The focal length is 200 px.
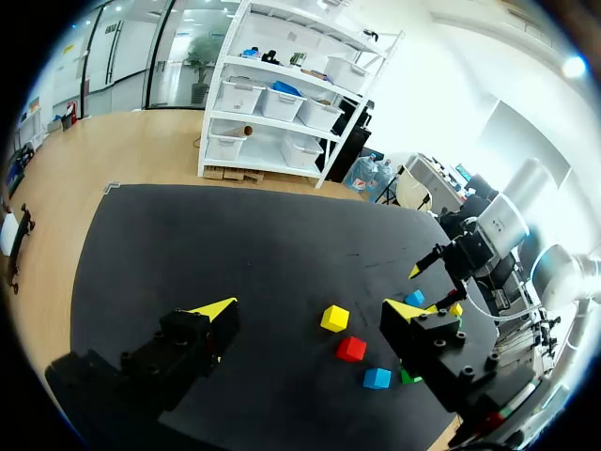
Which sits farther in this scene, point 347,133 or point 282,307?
point 347,133

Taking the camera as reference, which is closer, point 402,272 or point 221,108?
point 402,272

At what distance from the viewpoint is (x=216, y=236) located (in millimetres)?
309

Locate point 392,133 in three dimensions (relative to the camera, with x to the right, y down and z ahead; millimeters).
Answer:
(1163, -1334, 2346)

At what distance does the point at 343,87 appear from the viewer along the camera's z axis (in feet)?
3.796

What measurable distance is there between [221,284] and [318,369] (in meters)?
0.188

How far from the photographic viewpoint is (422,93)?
1.940 m

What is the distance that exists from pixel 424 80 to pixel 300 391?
321.3 centimetres

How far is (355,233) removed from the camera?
1.547 ft

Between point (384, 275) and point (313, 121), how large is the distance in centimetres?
133.9

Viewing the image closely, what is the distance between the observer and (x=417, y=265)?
391mm

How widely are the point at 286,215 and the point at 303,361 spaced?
283 millimetres

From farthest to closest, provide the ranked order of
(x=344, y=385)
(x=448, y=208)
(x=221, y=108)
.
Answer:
(x=448, y=208), (x=221, y=108), (x=344, y=385)

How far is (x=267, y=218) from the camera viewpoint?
38.6 cm

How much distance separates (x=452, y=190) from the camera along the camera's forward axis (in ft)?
6.677

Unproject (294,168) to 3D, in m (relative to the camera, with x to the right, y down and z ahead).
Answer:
(-0.129, -0.528, 1.652)

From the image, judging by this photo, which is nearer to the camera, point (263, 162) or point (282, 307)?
point (282, 307)

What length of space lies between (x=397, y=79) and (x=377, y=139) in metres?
0.923

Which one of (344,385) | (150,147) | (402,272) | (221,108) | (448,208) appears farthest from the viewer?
(448,208)

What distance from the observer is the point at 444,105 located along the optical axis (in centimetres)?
209.0

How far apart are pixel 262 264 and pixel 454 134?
385.7cm

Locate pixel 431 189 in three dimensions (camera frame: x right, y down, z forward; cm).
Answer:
(193.1, -64.1, 265.8)

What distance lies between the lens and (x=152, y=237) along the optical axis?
9.68 inches
